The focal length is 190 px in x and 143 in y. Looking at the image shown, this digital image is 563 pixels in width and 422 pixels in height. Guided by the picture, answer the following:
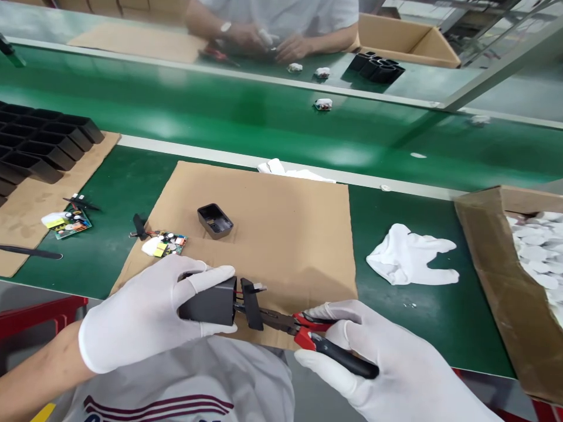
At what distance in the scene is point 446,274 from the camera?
401 millimetres

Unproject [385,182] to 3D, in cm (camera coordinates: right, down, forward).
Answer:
(20.0, -8.0, 49.1)

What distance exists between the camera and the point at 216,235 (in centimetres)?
29.1

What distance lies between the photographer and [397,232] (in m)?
0.419

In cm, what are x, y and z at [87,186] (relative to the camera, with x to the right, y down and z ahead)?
(-33.5, -5.7, 25.8)

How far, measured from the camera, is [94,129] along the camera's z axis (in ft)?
0.917

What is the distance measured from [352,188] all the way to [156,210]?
37.4 cm

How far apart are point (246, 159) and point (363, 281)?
34.1cm

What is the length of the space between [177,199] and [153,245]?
0.114 m

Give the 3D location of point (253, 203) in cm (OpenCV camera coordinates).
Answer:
(-5.1, -1.9, 34.6)

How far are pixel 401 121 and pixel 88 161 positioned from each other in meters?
0.826

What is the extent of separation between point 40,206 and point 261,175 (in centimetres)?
39.5

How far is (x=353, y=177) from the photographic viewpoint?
0.462 m

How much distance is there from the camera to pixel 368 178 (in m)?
0.477

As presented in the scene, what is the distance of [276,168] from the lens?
406 mm

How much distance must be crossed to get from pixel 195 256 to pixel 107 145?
345 mm

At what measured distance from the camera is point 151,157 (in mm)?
331

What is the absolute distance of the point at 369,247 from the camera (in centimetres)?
38.7
